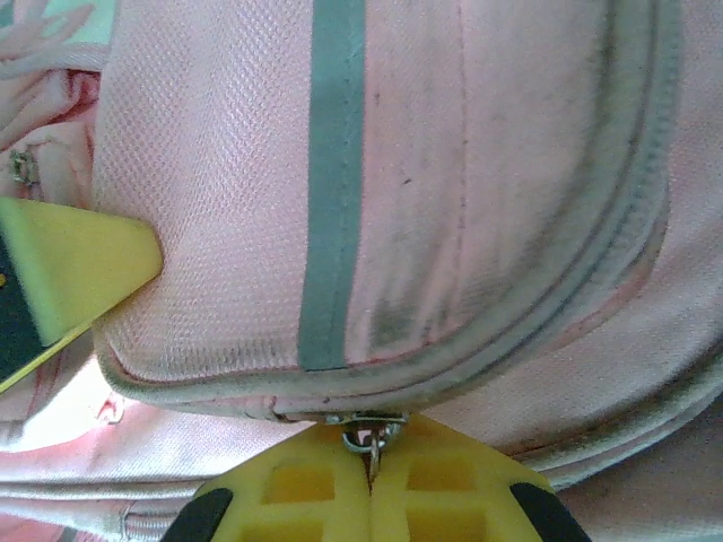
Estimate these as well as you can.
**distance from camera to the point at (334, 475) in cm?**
6.9

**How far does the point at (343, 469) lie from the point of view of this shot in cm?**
6.9

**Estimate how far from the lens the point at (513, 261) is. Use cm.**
8.4

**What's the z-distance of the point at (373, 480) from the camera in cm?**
6.6

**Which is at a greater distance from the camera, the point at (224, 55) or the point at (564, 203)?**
point at (224, 55)

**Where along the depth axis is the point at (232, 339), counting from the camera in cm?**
10.0

